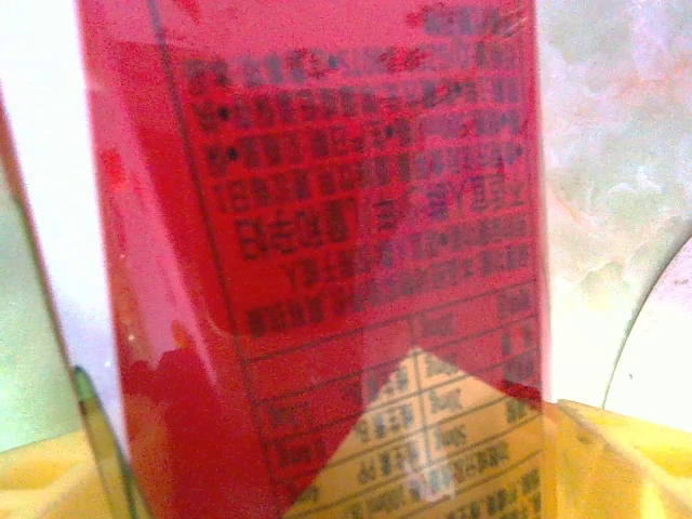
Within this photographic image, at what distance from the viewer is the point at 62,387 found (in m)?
0.09

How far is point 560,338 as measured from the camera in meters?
0.13

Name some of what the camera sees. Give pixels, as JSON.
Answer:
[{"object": "dark red printed label", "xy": [324, 216]}]

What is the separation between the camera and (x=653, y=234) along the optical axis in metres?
0.14

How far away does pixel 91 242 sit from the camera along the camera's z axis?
86 millimetres

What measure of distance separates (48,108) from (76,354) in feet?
0.16

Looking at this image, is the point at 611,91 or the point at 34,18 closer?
the point at 34,18

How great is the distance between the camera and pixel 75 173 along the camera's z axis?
0.276ft

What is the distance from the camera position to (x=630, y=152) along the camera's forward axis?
13.8cm

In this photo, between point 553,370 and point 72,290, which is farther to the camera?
point 553,370

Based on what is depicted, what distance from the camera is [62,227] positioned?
0.09 meters

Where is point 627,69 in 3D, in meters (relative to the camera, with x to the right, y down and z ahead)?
(0.090, -0.062, 0.135)

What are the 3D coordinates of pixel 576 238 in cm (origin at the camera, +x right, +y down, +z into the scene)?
(7.2, -0.7, 13.3)

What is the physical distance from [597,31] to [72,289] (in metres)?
0.16

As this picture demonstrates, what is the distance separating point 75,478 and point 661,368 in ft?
0.58

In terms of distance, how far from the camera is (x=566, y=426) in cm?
8.0
